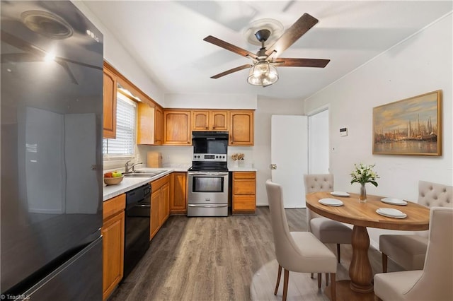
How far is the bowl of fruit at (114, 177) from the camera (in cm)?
193.9
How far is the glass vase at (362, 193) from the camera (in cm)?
189.5
